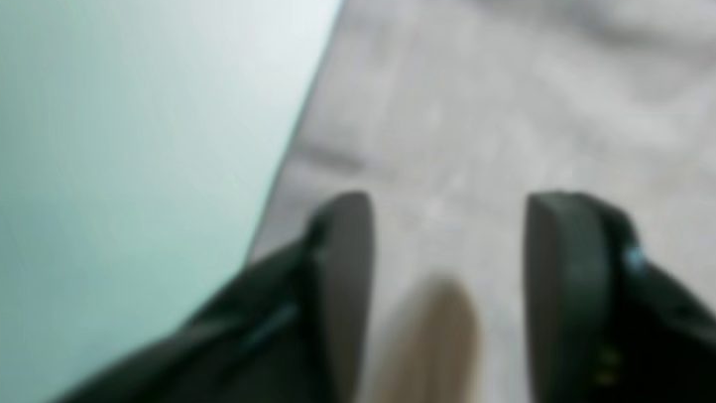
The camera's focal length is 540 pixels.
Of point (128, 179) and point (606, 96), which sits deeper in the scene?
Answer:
point (606, 96)
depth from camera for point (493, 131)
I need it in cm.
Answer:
15.6
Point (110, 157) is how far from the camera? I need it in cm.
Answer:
13.4
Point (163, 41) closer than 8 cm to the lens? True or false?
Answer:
false
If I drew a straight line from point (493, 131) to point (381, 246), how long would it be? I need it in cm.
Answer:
4.8
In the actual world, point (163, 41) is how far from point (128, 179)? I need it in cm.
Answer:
3.3
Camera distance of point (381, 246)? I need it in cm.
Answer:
14.5
